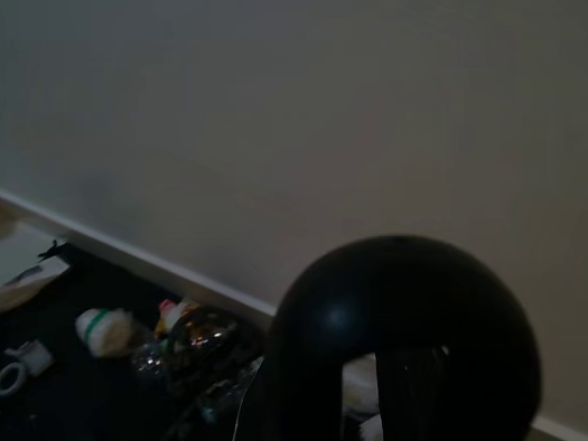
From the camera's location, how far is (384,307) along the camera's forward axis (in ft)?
0.266

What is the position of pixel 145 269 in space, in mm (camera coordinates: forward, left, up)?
(714, 236, -78)

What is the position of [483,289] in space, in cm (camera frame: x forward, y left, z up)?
(7.6, -3.2, -1.2)

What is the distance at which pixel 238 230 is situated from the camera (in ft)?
1.728

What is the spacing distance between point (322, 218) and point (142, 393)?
36.2 centimetres

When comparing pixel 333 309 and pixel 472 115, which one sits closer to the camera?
pixel 333 309

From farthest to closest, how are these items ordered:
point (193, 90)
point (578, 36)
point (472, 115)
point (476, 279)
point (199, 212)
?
point (199, 212), point (193, 90), point (472, 115), point (578, 36), point (476, 279)

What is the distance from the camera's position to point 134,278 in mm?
744

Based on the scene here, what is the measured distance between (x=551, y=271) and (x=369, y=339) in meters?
0.326

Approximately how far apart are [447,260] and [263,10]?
0.297 meters

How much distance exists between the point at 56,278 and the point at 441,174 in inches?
26.03

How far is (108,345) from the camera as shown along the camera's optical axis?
62.7 centimetres

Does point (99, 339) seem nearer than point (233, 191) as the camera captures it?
No

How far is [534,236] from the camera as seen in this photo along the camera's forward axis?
33.7 centimetres

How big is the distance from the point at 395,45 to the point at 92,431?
568mm

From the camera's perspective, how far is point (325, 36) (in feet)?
1.041

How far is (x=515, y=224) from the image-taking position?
338 mm

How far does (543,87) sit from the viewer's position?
0.881 ft

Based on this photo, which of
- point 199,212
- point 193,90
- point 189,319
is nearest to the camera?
point 193,90

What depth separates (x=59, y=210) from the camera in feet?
2.516

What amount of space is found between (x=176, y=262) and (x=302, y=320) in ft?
1.975

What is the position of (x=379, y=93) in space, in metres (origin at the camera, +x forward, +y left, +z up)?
(0.325, -0.061, 0.091)

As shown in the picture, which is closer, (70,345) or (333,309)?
(333,309)
